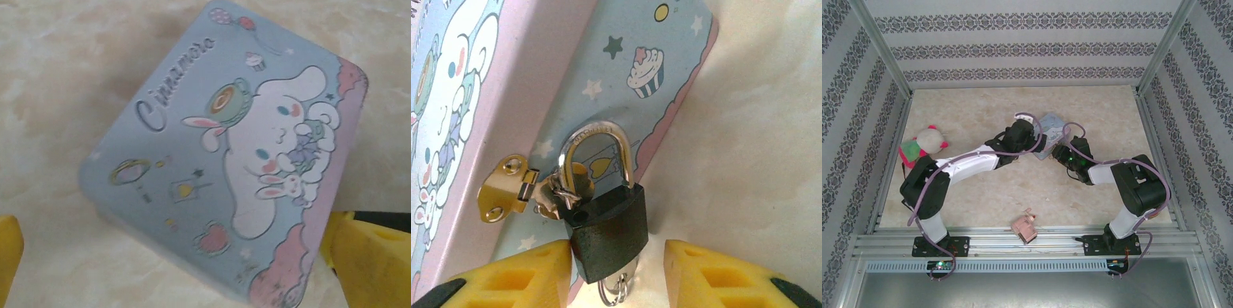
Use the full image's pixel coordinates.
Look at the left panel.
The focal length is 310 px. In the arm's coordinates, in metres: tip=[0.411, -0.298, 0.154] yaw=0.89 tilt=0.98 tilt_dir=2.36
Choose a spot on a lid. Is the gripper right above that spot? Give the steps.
Lid: at (227, 150)
Going straight down, the gripper lands at: (146, 268)
Offset right in the image ≈ 0.038 m
Offset up in the image ≈ 0.058 m
Image right, in the arm's axes = (cos(yaw), sin(yaw)) = (cos(0.89), sin(0.89)) = (0.629, 0.777)
Image up, in the arm's axes = (-sin(yaw), cos(yaw)) = (-0.777, 0.629)
Move = offset right × image right + offset up × image up = 0.038 × (0.629, 0.777) + 0.058 × (-0.777, 0.629) = (-0.021, 0.066) m
New position = tip + move = (0.411, -0.298) + (-0.021, 0.066) = (0.390, -0.232) m
Distance to move = √((-0.021)² + 0.066²) = 0.069 m
Lined up (within 0.02 m)? 0.069 ≥ 0.02, so no
